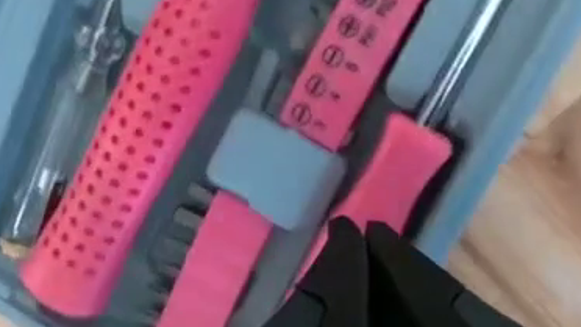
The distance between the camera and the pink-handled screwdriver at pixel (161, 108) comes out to 12.7 cm.
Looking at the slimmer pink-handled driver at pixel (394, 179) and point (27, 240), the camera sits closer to the slimmer pink-handled driver at pixel (394, 179).
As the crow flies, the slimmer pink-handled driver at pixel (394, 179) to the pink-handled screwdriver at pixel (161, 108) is 5.9 cm.
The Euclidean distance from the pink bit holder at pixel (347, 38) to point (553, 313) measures 9.4 cm.
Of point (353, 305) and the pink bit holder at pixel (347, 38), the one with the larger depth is the pink bit holder at pixel (347, 38).
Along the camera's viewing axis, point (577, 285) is 13.2 cm out.
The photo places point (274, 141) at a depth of 12.8 cm.
